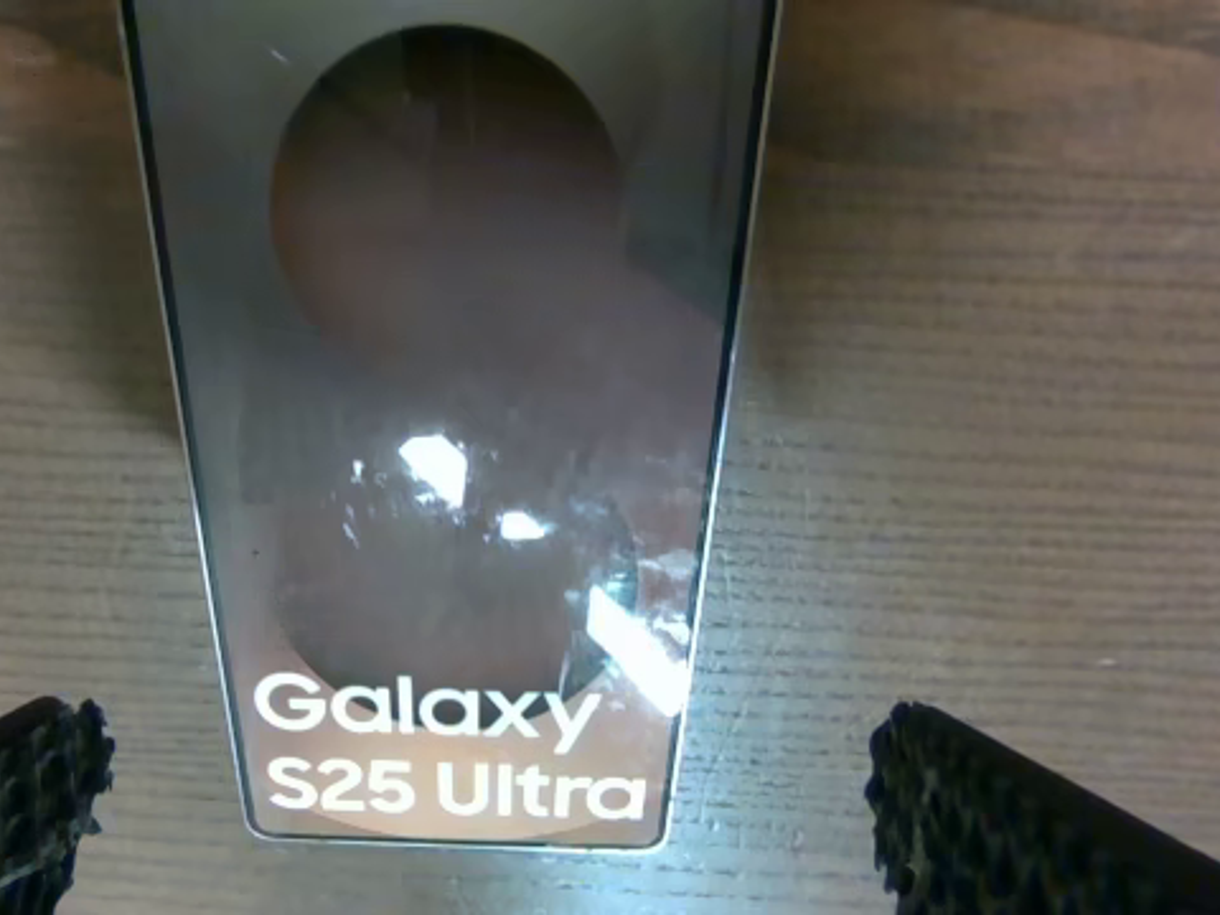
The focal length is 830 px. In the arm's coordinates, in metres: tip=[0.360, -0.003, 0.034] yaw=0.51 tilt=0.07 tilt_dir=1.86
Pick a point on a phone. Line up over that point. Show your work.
Phone: at (461, 433)
Where the gripper would land: (480, 591)
Offset right in the image ≈ -0.003 m
Offset up in the image ≈ 0.026 m
Image right, in the arm's axes = (cos(yaw), sin(yaw)) = (cos(0.51), sin(0.51)) = (0.873, 0.488)
Image up, in the arm's axes = (-sin(yaw), cos(yaw)) = (-0.488, 0.873)
Move = offset right × image right + offset up × image up = -0.003 × (0.873, 0.488) + 0.026 × (-0.488, 0.873) = (-0.015, 0.021) m
New position = tip + move = (0.360, -0.003) + (-0.015, 0.021) = (0.345, 0.018) m
Distance to move = √((-0.015)² + 0.021²) = 0.026 m
Lined up before moving (within 0.02 m)? 0.026 ≥ 0.02, so no
